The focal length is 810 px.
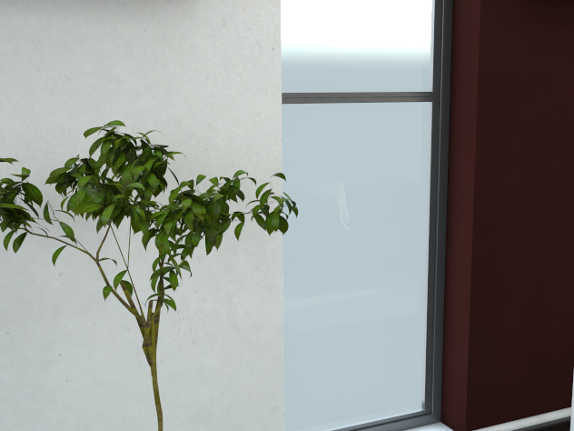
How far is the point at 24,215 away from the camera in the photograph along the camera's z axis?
2.13 meters

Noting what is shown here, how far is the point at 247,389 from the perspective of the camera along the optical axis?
3.17 metres

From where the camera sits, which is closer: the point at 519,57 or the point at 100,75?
the point at 100,75

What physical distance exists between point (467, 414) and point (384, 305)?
0.64m

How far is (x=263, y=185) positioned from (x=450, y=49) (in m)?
1.57

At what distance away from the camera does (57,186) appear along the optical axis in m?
2.45

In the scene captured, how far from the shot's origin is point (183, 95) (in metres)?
2.88

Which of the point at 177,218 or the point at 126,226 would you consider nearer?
the point at 177,218

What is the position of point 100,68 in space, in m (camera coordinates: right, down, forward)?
(-0.62, -0.49, 2.76)

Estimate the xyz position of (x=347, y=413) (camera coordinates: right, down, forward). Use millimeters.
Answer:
(274, 895, 3627)

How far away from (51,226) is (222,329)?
74cm

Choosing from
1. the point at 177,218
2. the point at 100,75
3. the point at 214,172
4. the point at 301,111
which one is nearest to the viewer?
the point at 177,218

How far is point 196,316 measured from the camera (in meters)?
3.03

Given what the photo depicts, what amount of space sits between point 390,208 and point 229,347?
38.3 inches

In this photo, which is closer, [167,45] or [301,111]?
[167,45]

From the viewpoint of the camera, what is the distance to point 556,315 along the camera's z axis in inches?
148

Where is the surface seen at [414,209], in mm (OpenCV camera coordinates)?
(575, -27, 3599)

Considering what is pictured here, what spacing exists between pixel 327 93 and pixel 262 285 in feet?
2.78

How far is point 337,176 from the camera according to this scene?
342 centimetres

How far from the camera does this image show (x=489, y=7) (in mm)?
3333

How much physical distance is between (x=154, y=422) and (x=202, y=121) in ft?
3.70

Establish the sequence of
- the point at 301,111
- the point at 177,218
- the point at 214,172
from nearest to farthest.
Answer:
the point at 177,218
the point at 214,172
the point at 301,111

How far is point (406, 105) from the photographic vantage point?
3.50 meters
